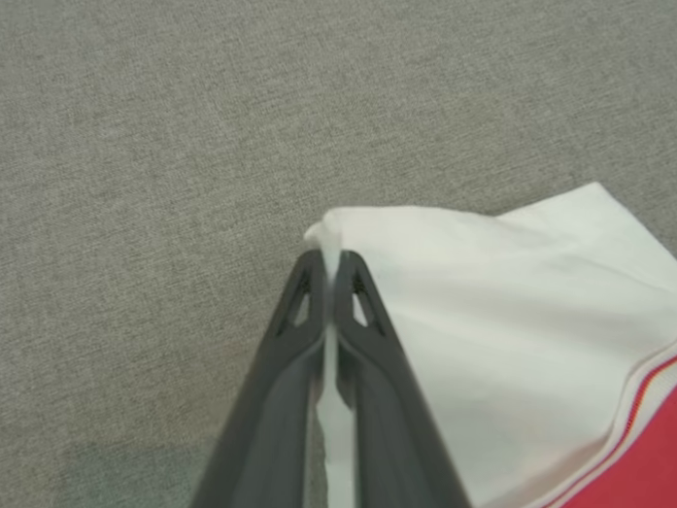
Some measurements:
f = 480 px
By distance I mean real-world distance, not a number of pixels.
> Between pixel (320, 67) and pixel (648, 197), what's the distance? Use a full sentence.
distance from pixel (320, 67) to pixel (648, 197) is roughly 14.8 cm
> What's the z-distance of pixel (125, 198) from the camera? Use a full sentence.
Pixel (125, 198) appears at a camera distance of 17.3 cm.
> Which one is deeper in the image, pixel (71, 278) or pixel (320, 67)? Use a full sentence.
When pixel (320, 67) and pixel (71, 278) are compared by camera distance, the farther is pixel (320, 67).
> Along the viewing direction, how far away is pixel (8, 455)? Use a full sentence.
The camera sees pixel (8, 455) at a depth of 15.1 cm.
